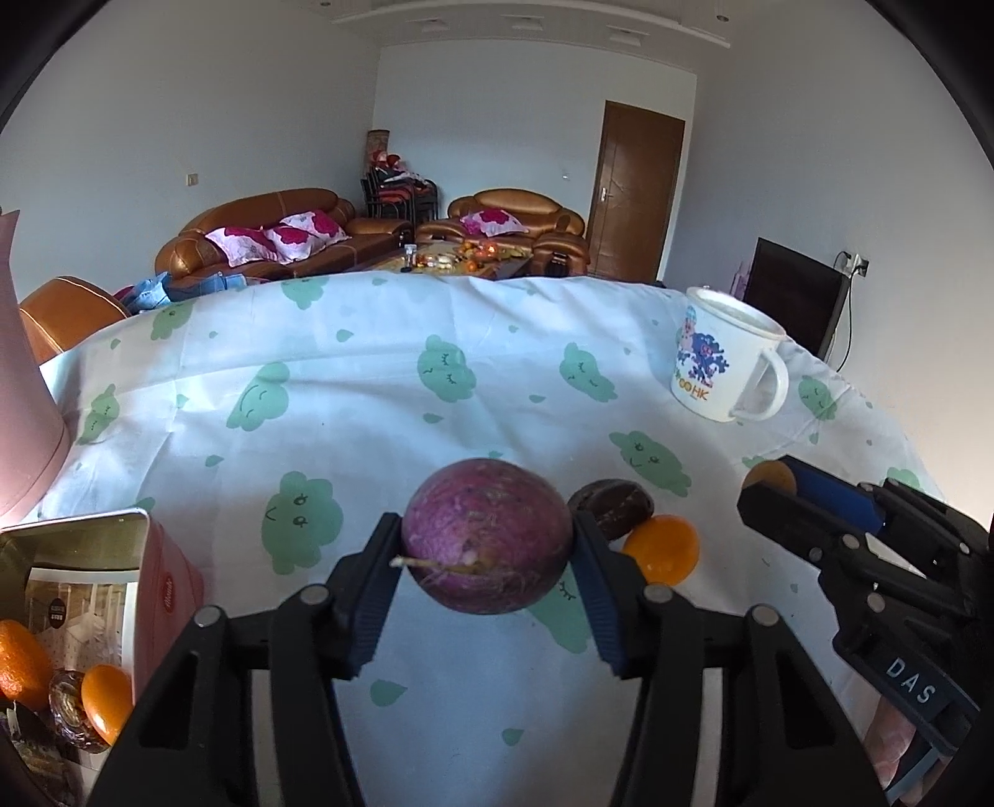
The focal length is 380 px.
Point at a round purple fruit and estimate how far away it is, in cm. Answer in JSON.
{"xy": [486, 528], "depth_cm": 9.3}
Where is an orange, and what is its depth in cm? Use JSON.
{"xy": [661, 549], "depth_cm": 14.8}
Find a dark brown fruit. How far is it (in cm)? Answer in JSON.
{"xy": [612, 506], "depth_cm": 16.3}
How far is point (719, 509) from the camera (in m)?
0.205
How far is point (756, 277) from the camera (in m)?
1.429
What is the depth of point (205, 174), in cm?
167.1
